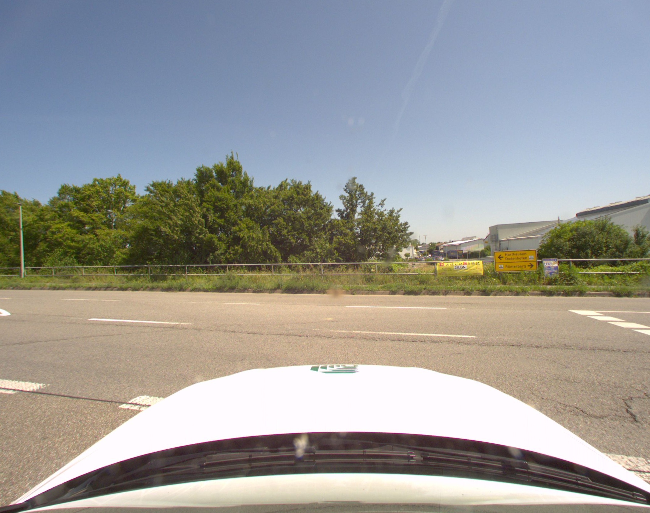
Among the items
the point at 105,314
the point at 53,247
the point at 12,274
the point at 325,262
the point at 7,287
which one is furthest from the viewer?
the point at 53,247

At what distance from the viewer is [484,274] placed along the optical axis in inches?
559

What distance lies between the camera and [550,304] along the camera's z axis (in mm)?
8679

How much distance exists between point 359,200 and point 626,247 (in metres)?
20.0

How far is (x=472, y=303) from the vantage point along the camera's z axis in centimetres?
937

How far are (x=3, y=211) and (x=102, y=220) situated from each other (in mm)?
11833

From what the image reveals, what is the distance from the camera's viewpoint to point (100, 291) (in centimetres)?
1619

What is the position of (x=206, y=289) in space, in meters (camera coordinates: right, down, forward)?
(-5.95, 1.62, 14.85)

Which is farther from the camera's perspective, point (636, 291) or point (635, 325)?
point (636, 291)

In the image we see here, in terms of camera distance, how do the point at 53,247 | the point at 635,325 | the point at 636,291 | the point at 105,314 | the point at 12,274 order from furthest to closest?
the point at 53,247 → the point at 12,274 → the point at 636,291 → the point at 105,314 → the point at 635,325

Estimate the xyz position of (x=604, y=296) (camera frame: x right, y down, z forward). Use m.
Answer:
(10.13, 1.43, 10.42)

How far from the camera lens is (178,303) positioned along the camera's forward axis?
34.1 ft

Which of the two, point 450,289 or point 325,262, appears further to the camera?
point 325,262

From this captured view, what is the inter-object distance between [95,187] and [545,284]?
102 feet

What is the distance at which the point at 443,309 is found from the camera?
818 cm

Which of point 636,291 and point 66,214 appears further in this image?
point 66,214

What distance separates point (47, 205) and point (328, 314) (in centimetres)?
3107

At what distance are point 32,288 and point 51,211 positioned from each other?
13596 millimetres

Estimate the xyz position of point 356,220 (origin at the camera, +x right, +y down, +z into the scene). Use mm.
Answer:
(2077, -2362, 19203)

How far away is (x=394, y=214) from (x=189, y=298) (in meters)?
13.2

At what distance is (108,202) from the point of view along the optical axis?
87.5 ft

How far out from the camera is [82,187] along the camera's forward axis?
1024 inches

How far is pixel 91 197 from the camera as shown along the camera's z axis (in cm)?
2570
